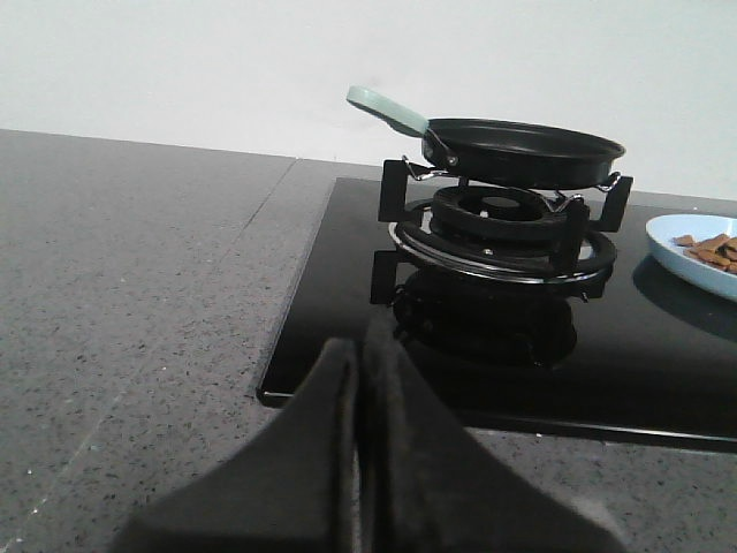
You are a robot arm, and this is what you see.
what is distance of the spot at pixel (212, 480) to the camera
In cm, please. Around 6.6 cm.
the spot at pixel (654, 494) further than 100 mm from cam Yes.
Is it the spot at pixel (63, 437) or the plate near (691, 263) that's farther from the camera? The plate near (691, 263).
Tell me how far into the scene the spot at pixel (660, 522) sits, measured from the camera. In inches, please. Around 8.4 in.
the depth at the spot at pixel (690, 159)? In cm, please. Around 72.1 cm.
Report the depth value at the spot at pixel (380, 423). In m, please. Around 0.094 m.
